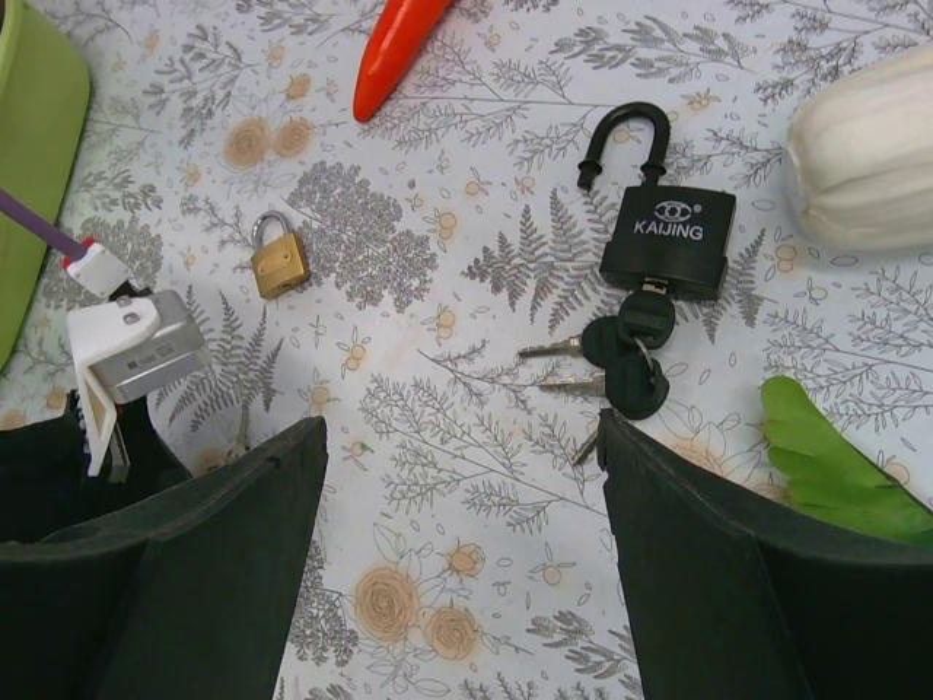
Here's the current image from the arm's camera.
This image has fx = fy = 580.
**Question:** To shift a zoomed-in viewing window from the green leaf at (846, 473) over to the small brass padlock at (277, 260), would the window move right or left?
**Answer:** left

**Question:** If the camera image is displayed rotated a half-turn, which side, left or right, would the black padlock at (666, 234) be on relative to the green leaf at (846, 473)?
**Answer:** right

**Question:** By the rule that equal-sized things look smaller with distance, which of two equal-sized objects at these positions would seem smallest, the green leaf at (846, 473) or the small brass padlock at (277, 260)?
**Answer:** the small brass padlock

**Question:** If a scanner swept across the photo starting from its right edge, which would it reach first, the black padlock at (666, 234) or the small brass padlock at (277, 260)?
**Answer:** the black padlock

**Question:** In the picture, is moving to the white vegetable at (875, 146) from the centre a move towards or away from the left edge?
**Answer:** away from

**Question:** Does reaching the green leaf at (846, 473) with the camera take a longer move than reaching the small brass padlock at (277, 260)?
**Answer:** no

